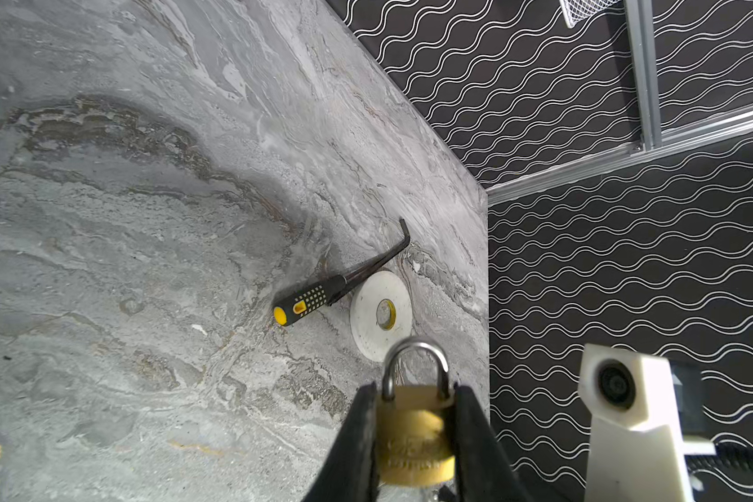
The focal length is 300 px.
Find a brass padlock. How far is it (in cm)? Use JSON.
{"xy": [414, 456], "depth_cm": 7.1}
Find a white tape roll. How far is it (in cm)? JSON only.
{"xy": [381, 287], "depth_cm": 44.3}
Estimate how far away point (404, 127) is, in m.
0.59
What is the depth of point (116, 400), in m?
0.22
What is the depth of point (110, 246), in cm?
22.9
